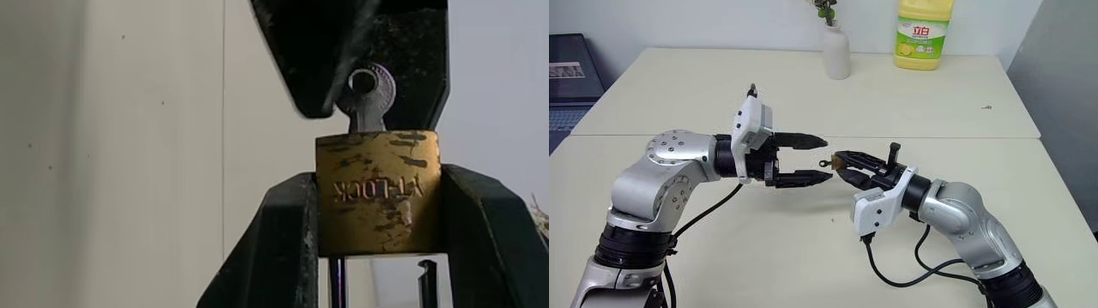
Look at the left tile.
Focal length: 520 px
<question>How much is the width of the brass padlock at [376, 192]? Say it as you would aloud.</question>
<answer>Two centimetres</answer>
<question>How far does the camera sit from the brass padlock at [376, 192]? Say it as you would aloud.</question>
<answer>Nine centimetres</answer>
